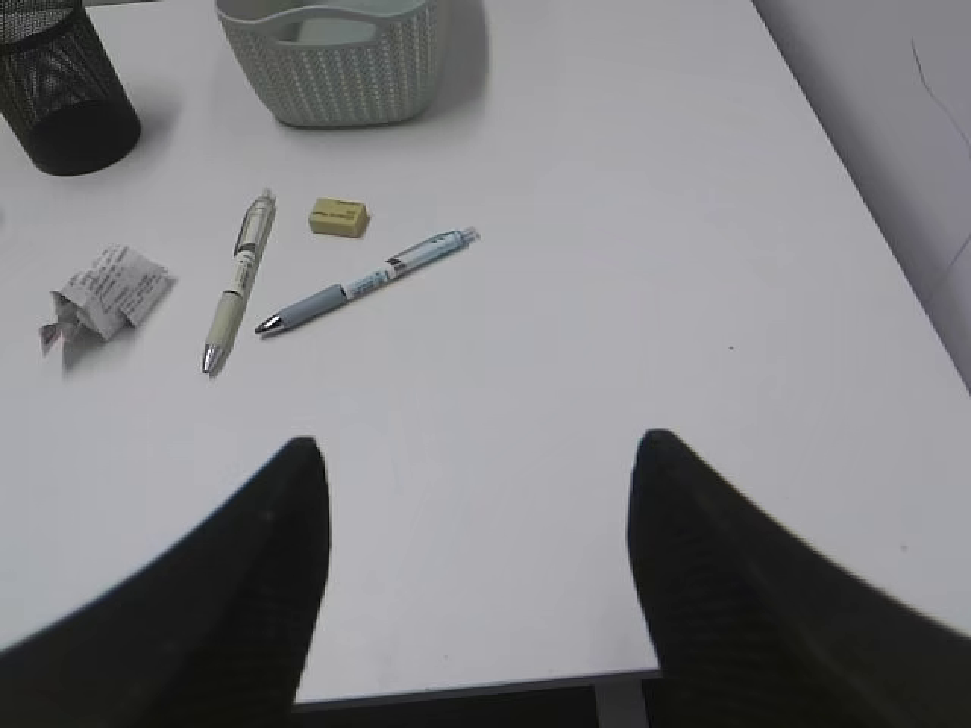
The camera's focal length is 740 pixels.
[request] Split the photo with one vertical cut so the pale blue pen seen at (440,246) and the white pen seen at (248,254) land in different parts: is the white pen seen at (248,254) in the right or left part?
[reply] Left
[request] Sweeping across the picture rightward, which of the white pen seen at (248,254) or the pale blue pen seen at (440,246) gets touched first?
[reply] The white pen
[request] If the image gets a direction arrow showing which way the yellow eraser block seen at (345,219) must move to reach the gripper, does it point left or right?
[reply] Right
